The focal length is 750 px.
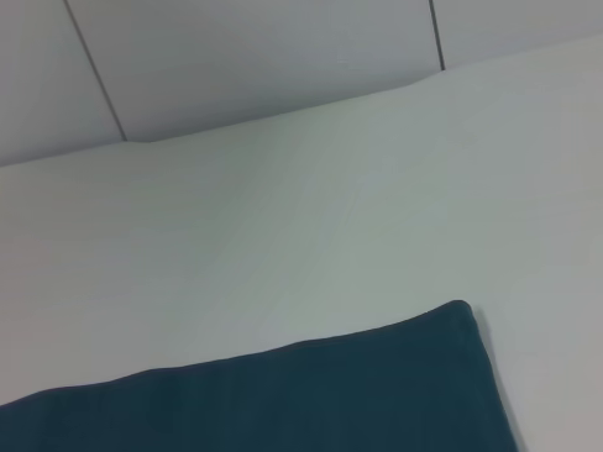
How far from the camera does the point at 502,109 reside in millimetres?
706

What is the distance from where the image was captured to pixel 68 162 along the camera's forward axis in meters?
0.923

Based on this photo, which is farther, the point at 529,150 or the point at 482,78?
the point at 482,78

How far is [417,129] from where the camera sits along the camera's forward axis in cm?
72.0

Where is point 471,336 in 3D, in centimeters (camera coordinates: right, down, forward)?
(10.0, 6.5, 44.0)

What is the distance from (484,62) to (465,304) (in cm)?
41.3

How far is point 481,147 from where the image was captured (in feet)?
2.132

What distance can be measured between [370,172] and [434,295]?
20.7 cm

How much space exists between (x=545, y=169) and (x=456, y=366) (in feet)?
0.756

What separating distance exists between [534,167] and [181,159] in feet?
1.291

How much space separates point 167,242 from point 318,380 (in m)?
0.265

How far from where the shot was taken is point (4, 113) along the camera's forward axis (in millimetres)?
935

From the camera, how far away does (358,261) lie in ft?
1.795

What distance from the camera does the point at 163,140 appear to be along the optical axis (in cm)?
89.5

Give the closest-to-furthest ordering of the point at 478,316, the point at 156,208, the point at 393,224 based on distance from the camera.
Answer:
the point at 478,316 < the point at 393,224 < the point at 156,208

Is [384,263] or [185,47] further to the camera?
[185,47]

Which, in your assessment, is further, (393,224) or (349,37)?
(349,37)

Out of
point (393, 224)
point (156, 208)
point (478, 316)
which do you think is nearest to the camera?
point (478, 316)

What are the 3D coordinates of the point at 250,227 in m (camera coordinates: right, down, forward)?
(-0.044, 0.002, 0.643)

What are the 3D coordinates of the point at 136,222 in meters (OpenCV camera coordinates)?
(-0.158, -0.003, 0.716)

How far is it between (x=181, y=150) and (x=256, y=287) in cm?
33.8

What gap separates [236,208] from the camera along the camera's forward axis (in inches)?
26.91

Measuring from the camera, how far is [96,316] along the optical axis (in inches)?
23.11
